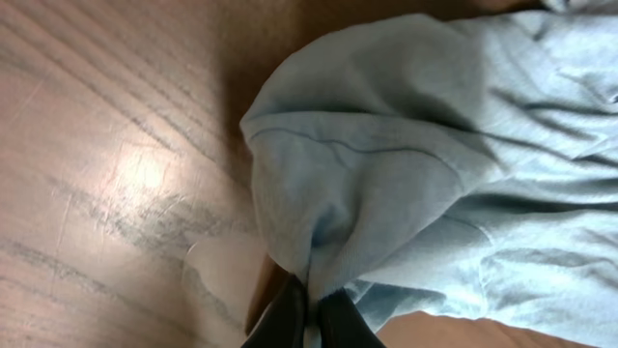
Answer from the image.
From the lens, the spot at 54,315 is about 14.4 centimetres away.
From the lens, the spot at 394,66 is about 13.2 centimetres away.
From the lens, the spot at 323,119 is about 13.3 centimetres away.
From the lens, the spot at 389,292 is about 16.7 centimetres away.
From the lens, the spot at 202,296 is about 15.8 centimetres away.
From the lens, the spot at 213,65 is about 12.5 centimetres away.
